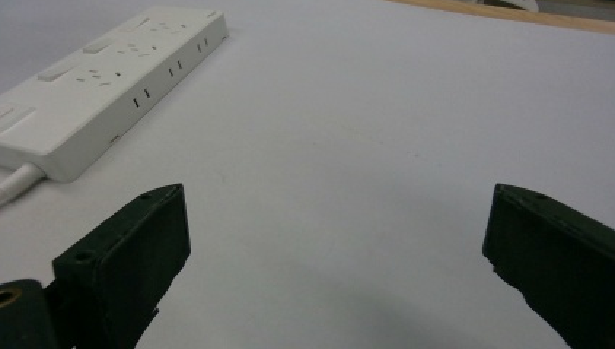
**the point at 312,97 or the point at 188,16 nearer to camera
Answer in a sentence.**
Of the point at 312,97 and the point at 188,16, nearest the camera position is the point at 312,97.

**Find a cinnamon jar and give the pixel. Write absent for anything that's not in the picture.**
absent

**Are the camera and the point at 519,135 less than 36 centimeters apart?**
yes

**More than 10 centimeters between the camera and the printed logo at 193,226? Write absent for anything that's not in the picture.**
absent

